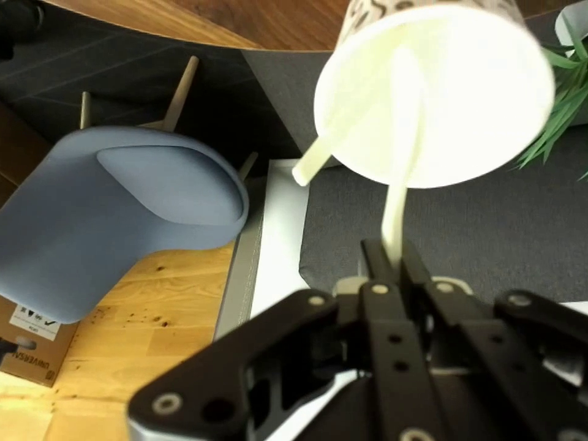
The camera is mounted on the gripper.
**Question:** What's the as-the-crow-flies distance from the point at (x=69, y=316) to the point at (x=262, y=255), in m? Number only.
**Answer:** 0.742

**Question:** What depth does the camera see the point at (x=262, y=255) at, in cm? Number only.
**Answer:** 181.5

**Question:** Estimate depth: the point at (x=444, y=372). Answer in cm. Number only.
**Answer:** 9.7

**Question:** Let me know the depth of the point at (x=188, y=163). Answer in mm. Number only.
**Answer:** 1498

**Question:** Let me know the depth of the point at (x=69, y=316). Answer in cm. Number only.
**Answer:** 166.6

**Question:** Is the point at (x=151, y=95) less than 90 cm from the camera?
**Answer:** no

